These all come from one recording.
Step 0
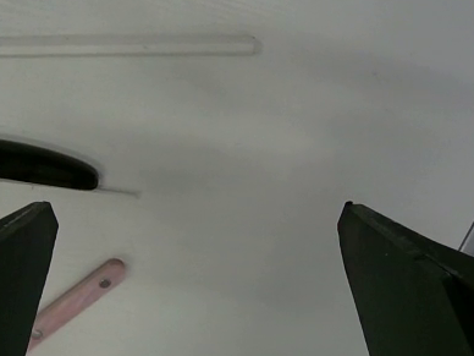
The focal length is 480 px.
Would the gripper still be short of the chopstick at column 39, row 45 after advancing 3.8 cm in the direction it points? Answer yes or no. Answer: yes
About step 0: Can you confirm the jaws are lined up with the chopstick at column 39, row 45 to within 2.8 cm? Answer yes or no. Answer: no
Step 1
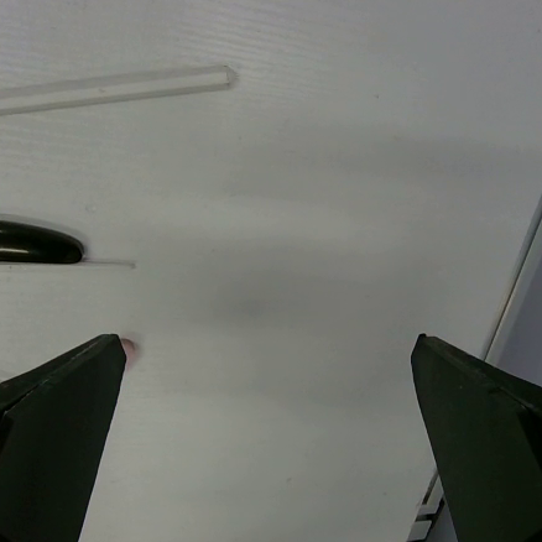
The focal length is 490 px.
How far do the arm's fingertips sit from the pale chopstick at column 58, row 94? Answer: around 12.2 cm
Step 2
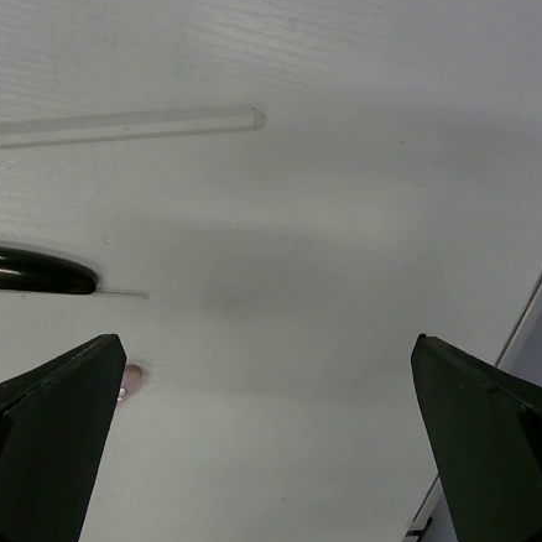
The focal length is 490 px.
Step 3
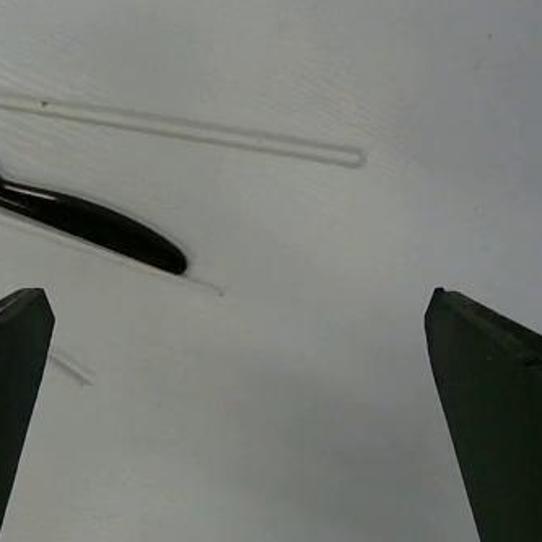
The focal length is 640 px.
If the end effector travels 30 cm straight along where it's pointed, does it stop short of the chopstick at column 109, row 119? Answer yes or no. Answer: no
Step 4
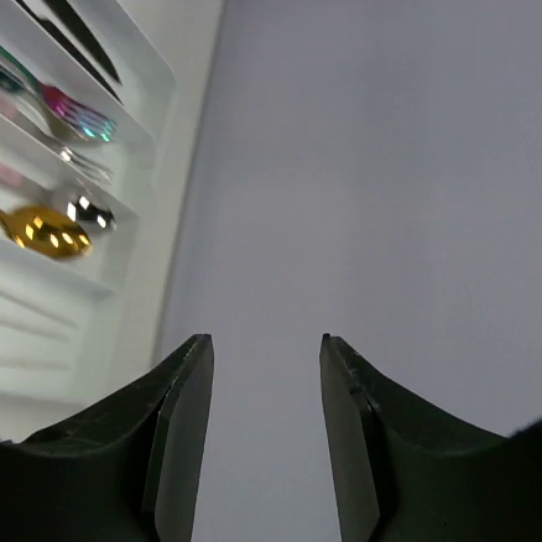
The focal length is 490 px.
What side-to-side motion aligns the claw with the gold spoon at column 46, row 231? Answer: 17.5 cm to the left
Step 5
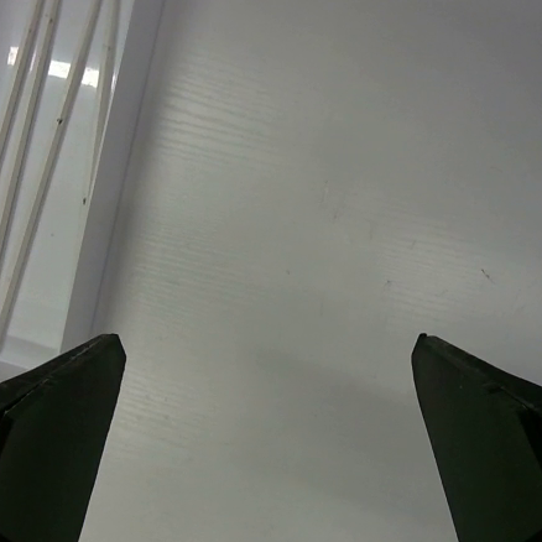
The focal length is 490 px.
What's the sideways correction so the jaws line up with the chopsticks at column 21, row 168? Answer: 14.3 cm to the left
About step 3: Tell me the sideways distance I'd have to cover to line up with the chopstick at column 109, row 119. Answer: 5.6 cm to the left
